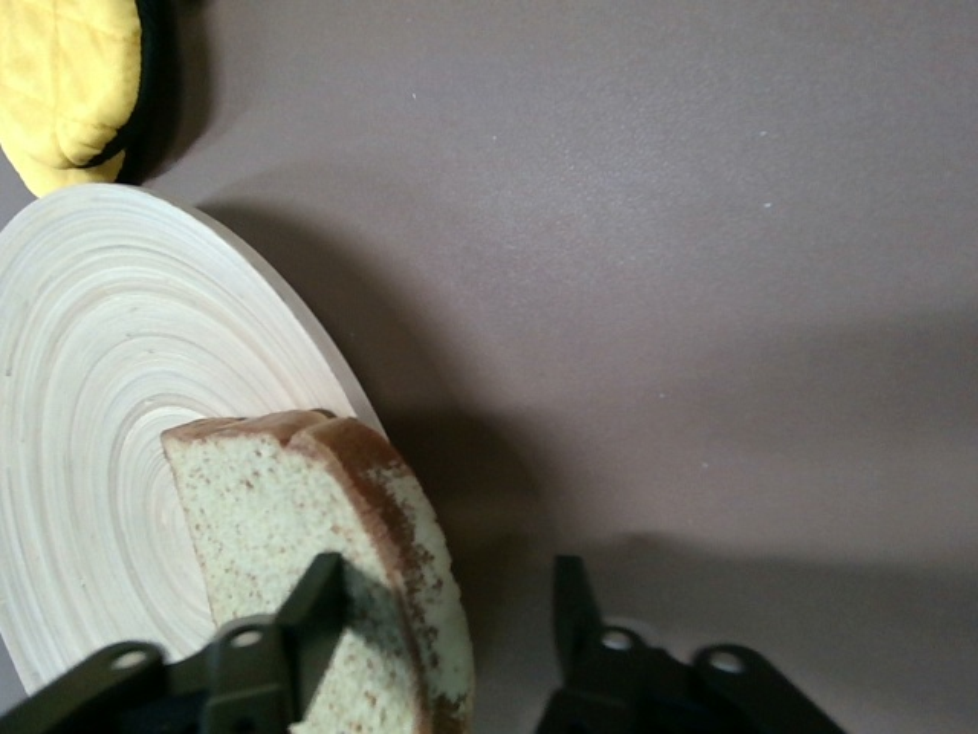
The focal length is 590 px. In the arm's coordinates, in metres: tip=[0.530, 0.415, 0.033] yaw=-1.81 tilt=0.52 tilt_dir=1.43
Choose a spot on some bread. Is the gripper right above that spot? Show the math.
Bread: pixel (283, 488)
Going straight down, the gripper lands at: (454, 585)
Gap right in the image ≈ -0.044 m
Gap up in the image ≈ 0.026 m
Image right, in the arm's axes = (cos(yaw), sin(yaw)) = (cos(-1.81), sin(-1.81)) = (-0.237, -0.972)
Image up, in the arm's axes = (-sin(yaw), cos(yaw)) = (0.972, -0.237)
Move = gap right × image right + gap up × image up = -0.044 × (-0.237, -0.972) + 0.026 × (0.972, -0.237) = (0.036, 0.037) m
Goal = tip + move = (0.530, 0.415) + (0.036, 0.037) = (0.566, 0.452) m
Length of the move = √(0.036² + 0.037²) = 0.052 m
Lined up (within 0.02 m)? 0.052 ≥ 0.02, so no
